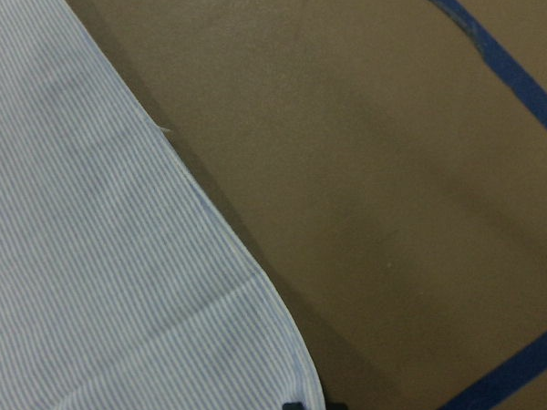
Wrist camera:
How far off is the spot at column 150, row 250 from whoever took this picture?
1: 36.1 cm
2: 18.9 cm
2
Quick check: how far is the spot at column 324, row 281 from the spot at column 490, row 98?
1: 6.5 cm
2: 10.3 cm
2
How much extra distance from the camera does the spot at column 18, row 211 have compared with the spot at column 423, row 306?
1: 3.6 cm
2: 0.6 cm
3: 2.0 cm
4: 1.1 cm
1
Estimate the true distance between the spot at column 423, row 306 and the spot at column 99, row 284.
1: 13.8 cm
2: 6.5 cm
1
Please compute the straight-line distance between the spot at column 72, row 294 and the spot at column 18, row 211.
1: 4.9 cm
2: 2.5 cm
1
